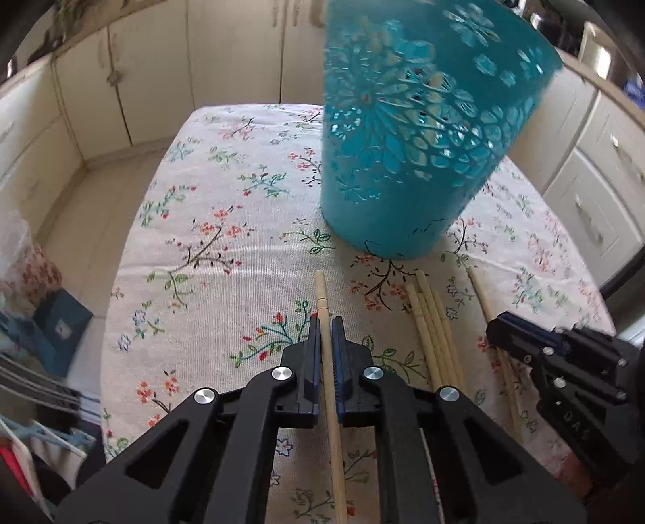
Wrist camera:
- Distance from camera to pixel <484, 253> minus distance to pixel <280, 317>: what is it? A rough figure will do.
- ~49 millimetres
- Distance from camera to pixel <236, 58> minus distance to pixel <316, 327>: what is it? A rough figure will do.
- ~552 millimetres
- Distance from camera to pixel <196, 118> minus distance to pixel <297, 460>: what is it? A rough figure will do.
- ~161 millimetres
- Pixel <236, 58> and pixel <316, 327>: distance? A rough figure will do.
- ~1025 millimetres
